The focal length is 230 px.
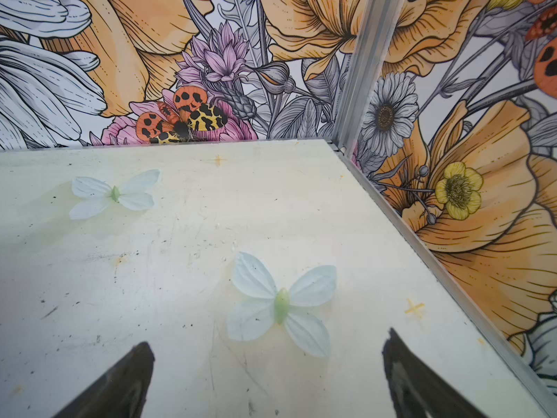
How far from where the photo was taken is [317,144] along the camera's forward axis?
1.430ft

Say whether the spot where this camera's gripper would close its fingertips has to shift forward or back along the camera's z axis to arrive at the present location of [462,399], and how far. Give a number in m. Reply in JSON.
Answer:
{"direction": "back", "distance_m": 0.028}

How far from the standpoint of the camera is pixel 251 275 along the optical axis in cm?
22.5

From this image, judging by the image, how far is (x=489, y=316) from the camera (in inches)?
10.77

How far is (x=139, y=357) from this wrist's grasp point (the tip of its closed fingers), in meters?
0.047

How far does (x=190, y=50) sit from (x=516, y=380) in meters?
0.496

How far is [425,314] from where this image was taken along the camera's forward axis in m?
0.217

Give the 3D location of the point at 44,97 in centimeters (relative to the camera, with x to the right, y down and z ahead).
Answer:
(-34.1, -15.1, 33.2)

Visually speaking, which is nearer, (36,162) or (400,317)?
(400,317)

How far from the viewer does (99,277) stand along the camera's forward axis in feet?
0.671

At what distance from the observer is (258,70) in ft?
1.291

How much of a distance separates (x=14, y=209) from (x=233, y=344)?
0.288m

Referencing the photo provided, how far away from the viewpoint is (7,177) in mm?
285

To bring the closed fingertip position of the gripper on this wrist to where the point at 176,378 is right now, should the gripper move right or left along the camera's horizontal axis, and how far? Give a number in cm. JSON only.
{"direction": "left", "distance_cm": 6.7}

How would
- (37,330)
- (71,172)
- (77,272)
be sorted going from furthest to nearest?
(71,172), (77,272), (37,330)

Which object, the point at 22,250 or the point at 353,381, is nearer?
the point at 353,381

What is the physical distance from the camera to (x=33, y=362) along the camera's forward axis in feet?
0.501

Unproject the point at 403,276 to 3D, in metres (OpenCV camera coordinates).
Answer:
(0.129, 0.066, 0.245)

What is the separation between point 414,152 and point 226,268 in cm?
31.4

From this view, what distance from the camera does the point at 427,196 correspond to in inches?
13.49

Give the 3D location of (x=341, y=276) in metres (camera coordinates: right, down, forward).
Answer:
(0.063, 0.065, 0.235)

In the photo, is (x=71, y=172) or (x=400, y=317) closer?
(x=400, y=317)

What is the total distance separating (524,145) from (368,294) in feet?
0.658

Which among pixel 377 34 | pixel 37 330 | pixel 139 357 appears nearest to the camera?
pixel 139 357

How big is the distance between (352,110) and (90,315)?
0.480 metres

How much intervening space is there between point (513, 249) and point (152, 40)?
500 millimetres

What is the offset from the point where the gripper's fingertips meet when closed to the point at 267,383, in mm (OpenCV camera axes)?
(-3, 63, 71)
